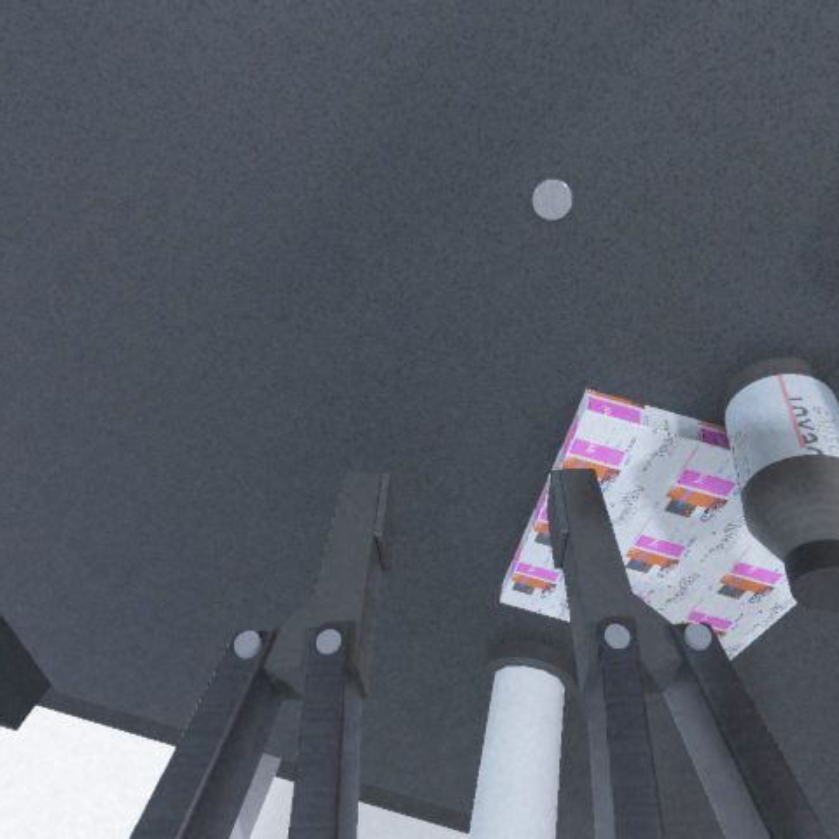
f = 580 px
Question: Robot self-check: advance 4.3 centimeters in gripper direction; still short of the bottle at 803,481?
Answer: yes

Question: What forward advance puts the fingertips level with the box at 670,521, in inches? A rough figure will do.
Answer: 5 inches

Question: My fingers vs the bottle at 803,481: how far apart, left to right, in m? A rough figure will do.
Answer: 0.14 meters to the right

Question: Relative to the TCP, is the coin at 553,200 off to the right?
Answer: yes

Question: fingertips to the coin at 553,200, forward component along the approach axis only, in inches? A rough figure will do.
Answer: 7 inches

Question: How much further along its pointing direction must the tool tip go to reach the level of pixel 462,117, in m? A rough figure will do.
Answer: 0.18 meters

